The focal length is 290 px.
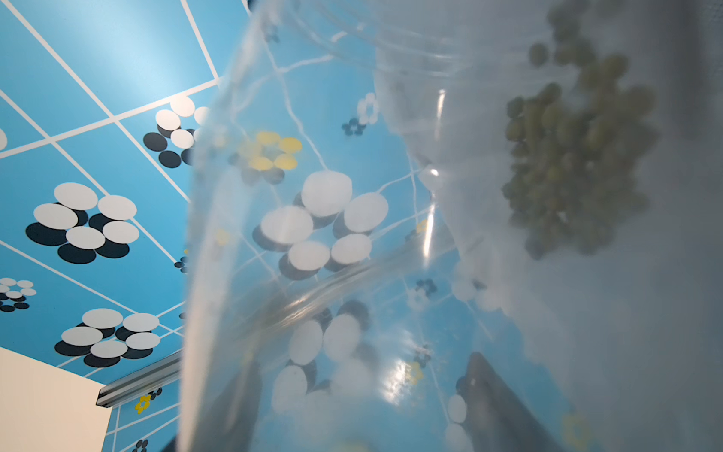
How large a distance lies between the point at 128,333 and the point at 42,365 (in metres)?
0.141

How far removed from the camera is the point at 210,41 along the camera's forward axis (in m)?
0.314

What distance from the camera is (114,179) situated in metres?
0.375

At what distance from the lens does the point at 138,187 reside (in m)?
0.393

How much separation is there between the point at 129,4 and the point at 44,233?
314 millimetres

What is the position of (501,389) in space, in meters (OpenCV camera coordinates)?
(0.068, 0.075, 0.146)

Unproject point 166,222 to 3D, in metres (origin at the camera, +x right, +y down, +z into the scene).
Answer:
(-0.303, -0.006, 0.441)

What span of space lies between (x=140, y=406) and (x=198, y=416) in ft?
2.436

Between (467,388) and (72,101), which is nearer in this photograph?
(467,388)

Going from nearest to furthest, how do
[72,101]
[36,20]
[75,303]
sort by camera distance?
[36,20] → [72,101] → [75,303]

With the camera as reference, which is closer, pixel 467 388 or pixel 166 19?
pixel 467 388

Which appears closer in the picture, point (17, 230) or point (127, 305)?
point (17, 230)

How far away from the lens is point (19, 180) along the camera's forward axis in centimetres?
33.4

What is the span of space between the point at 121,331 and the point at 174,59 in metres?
0.492

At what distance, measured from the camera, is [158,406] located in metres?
0.596

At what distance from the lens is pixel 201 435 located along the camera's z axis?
2.62 inches

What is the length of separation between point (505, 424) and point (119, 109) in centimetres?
44.3

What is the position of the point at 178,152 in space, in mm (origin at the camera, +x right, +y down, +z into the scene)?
(-249, -95, 383)

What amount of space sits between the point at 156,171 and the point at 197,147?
0.078 meters

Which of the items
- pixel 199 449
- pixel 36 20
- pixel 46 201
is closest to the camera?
pixel 199 449

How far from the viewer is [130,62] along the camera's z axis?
0.303 metres

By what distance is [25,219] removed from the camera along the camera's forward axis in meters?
0.365

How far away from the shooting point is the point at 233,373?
0.162m
